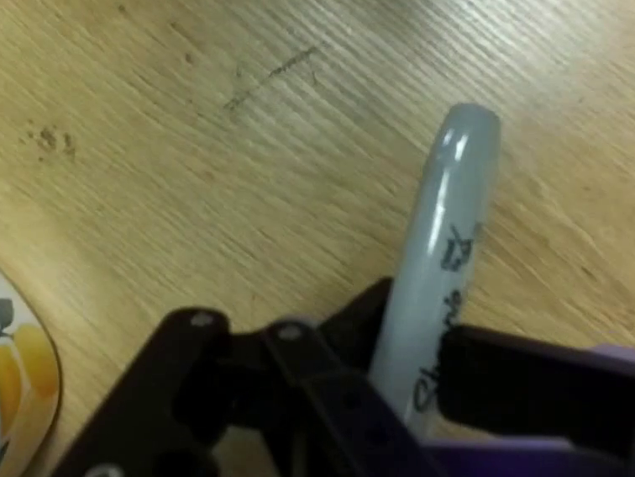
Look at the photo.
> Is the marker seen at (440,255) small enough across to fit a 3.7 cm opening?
yes
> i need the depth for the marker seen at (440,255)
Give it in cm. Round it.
It's roughly 14 cm from the lens.
